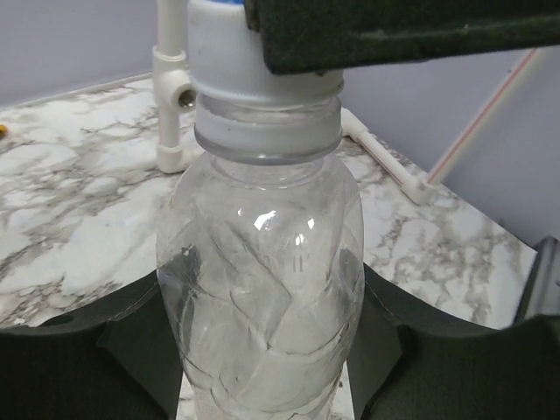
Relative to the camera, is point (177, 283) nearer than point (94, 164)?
Yes.

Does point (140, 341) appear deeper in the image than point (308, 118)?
Yes.

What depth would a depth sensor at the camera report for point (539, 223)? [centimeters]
Roughly 63.7 cm.

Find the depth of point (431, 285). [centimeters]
The depth is 48.9 cm.

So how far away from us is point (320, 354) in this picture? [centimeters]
I'd estimate 8.1 cm.

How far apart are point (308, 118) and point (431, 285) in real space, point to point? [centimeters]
That's roughly 48.8 cm.

